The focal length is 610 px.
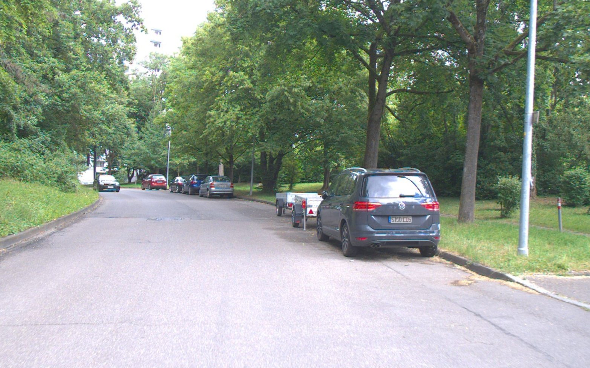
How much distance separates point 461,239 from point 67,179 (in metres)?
21.0

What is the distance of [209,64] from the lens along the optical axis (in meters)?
42.1

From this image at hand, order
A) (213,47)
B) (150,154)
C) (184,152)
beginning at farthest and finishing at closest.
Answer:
(150,154), (184,152), (213,47)

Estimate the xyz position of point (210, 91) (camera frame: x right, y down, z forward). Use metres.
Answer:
(-6.07, -6.32, 43.37)

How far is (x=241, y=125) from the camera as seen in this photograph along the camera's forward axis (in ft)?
117

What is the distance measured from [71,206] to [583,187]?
22.3 meters

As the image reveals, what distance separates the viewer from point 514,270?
30.3ft

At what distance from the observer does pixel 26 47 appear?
102ft

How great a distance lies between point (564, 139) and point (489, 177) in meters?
5.61

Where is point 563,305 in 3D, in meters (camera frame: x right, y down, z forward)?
(3.14, 1.35, 7.23)

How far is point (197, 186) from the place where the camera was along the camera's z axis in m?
45.2

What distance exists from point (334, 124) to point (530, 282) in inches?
1141

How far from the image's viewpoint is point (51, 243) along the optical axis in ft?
43.5

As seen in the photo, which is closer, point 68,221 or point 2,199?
point 2,199

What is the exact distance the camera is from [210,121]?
3630 cm

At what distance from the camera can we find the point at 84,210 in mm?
21615

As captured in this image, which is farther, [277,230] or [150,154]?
[150,154]

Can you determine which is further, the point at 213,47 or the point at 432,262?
the point at 213,47

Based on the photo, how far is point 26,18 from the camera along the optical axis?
46.0 feet

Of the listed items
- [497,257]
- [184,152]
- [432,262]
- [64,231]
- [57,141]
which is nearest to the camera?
[497,257]

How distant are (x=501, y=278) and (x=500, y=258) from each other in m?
0.92

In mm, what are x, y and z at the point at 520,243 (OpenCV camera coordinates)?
(4464, 1122, 12215)

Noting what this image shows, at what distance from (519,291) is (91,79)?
27.3 meters
